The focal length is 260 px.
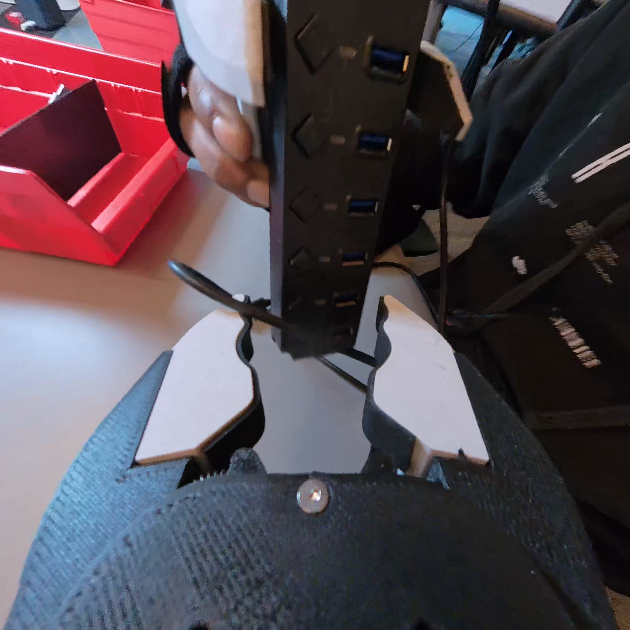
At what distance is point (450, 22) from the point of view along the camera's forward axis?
3138mm

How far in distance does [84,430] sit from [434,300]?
13.37 inches

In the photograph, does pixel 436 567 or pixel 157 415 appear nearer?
pixel 436 567

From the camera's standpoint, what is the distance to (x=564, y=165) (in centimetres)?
21.4

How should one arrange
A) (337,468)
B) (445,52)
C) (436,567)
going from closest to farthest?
(436,567) → (337,468) → (445,52)

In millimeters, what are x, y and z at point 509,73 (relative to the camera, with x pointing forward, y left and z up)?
(266, -196, 243)

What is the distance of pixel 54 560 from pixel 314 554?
0.044 meters

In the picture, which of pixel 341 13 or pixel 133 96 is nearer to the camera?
pixel 341 13

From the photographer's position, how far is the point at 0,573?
150 mm

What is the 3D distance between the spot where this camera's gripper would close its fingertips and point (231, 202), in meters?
0.259

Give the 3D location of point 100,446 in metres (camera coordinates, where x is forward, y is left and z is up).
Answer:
(0.061, 0.050, -0.031)

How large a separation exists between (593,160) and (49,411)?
44.3 cm

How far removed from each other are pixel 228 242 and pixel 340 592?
1.014 ft

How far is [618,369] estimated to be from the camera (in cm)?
17.6

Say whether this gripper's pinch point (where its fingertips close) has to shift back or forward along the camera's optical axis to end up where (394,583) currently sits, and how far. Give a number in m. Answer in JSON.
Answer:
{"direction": "back", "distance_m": 0.104}

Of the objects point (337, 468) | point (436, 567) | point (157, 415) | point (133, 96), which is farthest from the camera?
point (133, 96)

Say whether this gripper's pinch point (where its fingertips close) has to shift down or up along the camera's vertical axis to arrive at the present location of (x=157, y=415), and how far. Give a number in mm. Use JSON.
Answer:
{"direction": "down", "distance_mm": 35}

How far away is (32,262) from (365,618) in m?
0.366

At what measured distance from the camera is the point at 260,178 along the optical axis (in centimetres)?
11.2

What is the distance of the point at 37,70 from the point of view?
292mm

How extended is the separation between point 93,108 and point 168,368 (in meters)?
0.389

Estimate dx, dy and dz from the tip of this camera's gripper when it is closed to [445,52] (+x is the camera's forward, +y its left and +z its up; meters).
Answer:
(2.792, -1.453, 2.905)

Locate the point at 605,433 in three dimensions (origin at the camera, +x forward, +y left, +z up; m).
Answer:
(0.175, -0.192, -0.078)

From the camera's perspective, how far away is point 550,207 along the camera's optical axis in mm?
219

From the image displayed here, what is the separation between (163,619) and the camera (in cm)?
3.7

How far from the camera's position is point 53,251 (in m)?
0.250

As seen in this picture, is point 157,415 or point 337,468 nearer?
point 157,415
